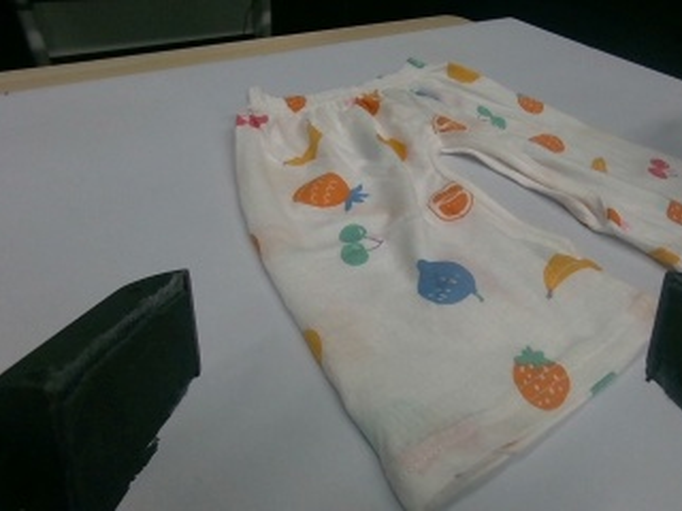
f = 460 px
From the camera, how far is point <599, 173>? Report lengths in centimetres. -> 30.5
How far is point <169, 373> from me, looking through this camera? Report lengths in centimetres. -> 7.7
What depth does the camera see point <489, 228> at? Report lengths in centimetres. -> 25.0
